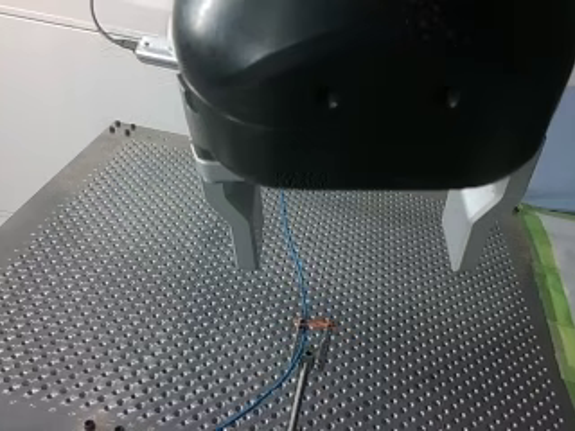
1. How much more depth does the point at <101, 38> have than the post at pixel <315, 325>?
81.4 cm behind.
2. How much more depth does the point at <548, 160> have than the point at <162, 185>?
20.9 cm behind.
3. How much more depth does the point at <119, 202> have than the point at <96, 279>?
15.9 cm behind.
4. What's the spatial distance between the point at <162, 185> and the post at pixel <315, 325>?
~39.6 cm
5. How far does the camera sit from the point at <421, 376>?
65.2 cm from the camera.
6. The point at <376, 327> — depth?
Somewhere near 71.4 cm.
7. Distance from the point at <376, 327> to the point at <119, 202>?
My estimate is 45.4 cm.
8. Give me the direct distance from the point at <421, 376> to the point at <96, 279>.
It's about 43.4 cm.
